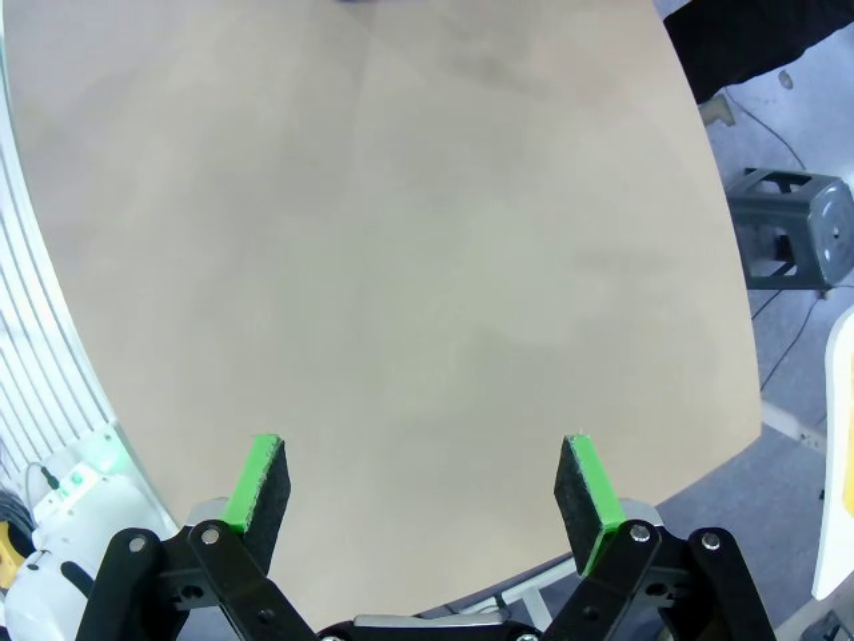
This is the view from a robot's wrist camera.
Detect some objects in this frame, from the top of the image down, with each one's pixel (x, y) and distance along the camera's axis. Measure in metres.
- gray plastic stool: [809, 218]; 0.914 m
- white machine: [103, 494]; 0.449 m

